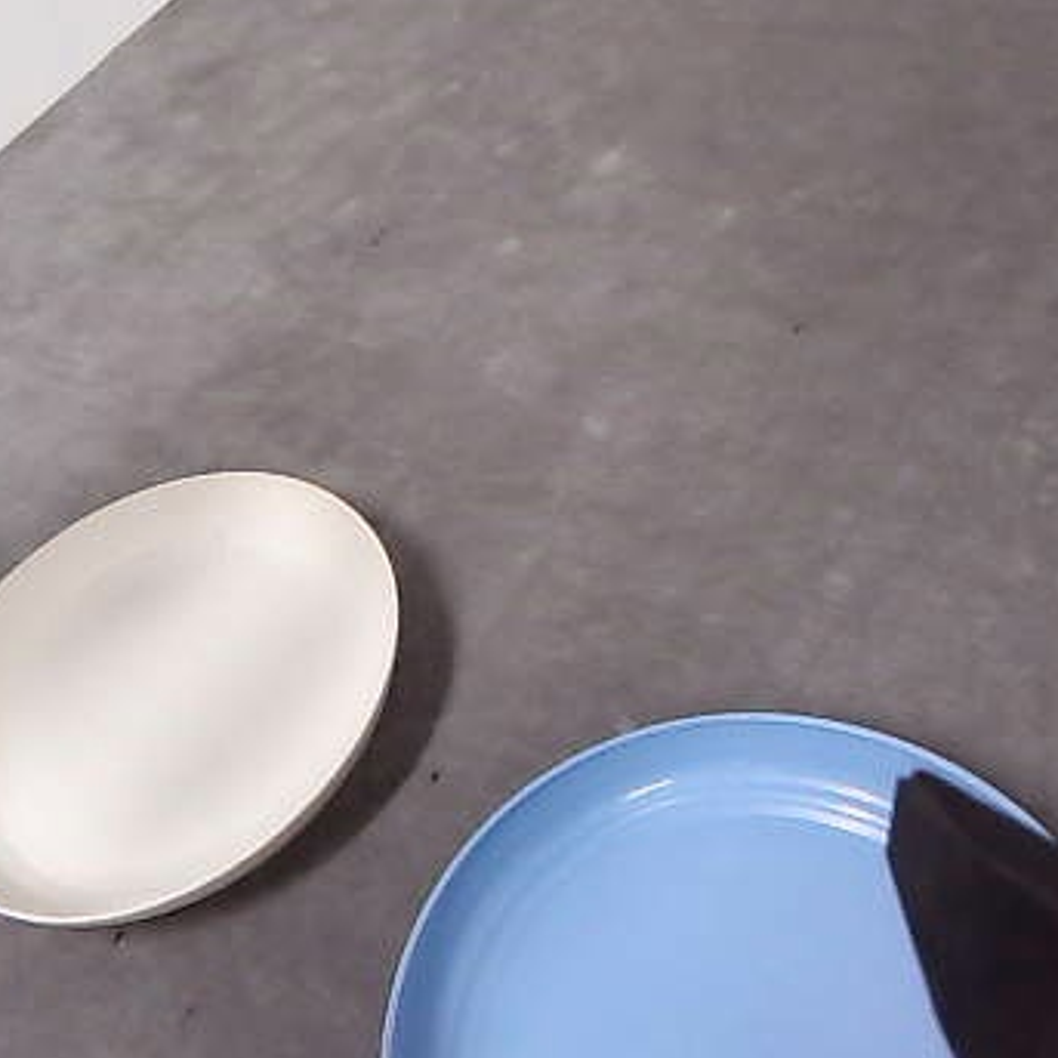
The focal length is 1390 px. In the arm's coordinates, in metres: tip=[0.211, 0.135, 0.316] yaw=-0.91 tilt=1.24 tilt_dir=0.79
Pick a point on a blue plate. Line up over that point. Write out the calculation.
Blue plate: pixel (658, 1007)
Going straight down, the gripper lands: below the picture
Gap right in the picture ≈ -0.021 m
Gap up in the picture ≈ 0.126 m
Picture right, in the arm's axes = (cos(yaw), sin(yaw)) = (cos(-0.91), sin(-0.91)) = (0.614, -0.790)
Picture up, in the arm's axes = (-sin(yaw), cos(yaw)) = (0.790, 0.614)
Move = gap right × picture right + gap up × picture up = -0.021 × (0.614, -0.790) + 0.126 × (0.790, 0.614) = (0.087, 0.094) m
New position = tip + move = (0.211, 0.135) + (0.087, 0.094) = (0.298, 0.229) m
Distance to move = √(0.087² + 0.094²) = 0.128 m
Lined up to begin with (within 0.02 m)? 0.128 ≥ 0.02, so no
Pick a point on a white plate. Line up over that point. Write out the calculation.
White plate: pixel (146, 707)
Going straight down, the gripper lands: below the picture
Gap right in the picture ≈ -0.197 m
Gap up in the picture ≈ 0.276 m
Picture right, in the arm's axes = (cos(yaw), sin(yaw)) = (cos(-0.91), sin(-0.91)) = (0.614, -0.790)
Picture up, in the arm's axes = (-sin(yaw), cos(yaw)) = (0.790, 0.614)
Move = gap right × picture right + gap up × picture up = -0.197 × (0.614, -0.790) + 0.276 × (0.790, 0.614) = (0.097, 0.325) m
New position = tip + move = (0.211, 0.135) + (0.097, 0.325) = (0.308, 0.460) m
Distance to move = √(0.097² + 0.325²) = 0.339 m
Lined up to begin with (within 0.02 m)? 0.339 ≥ 0.02, so no
